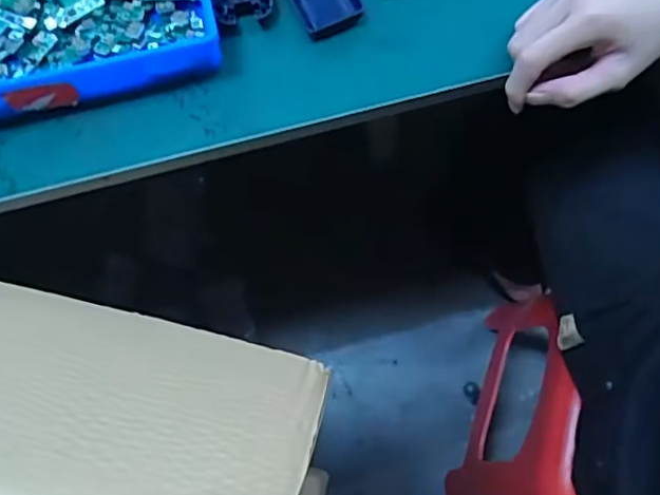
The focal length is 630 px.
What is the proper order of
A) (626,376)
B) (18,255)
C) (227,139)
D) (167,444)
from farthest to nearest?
(18,255) → (626,376) → (227,139) → (167,444)

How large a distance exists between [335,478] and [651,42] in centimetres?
91.6

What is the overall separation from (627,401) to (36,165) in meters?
0.474

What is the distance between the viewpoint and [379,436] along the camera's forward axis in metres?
1.121

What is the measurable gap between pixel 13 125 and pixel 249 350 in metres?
0.223

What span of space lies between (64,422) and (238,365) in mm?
109

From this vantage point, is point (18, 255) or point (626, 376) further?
point (18, 255)

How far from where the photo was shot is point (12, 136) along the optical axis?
43.8cm

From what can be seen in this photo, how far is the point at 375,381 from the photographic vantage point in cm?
113.2

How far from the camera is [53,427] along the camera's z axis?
0.300m

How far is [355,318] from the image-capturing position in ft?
3.841

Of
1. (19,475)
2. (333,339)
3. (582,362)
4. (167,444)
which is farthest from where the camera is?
(333,339)

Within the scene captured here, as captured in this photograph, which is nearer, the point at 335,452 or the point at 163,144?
the point at 163,144

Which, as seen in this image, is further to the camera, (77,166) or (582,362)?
(582,362)

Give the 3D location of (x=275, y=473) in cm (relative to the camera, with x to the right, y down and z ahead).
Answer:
(-2.5, 10.4, 29.8)

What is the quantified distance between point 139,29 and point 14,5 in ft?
0.285

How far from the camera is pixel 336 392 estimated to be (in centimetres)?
113.1

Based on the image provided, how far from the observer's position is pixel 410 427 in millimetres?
1120

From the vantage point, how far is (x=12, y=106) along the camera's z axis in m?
0.422

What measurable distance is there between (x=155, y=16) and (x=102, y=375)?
244 millimetres

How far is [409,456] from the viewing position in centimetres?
111.6

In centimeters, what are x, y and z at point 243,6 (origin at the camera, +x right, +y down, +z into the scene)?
(-6.1, -17.0, 44.2)

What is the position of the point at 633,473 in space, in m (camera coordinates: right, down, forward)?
(0.232, 0.173, 0.478)
